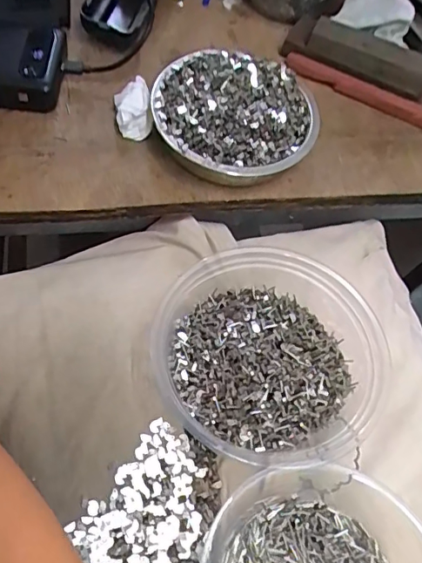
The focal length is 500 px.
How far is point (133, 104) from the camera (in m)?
0.348
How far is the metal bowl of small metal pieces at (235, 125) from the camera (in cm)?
36.6
